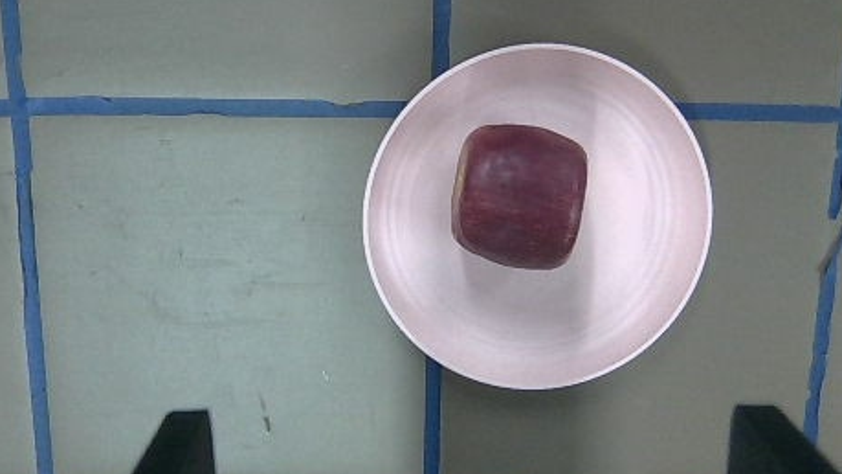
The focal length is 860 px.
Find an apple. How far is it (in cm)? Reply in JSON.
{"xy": [521, 182], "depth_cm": 41.9}
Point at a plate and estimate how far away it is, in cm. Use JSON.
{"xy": [505, 326], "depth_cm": 50.5}
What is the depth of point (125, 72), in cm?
47.9
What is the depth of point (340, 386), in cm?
52.0
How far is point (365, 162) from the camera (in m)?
0.49
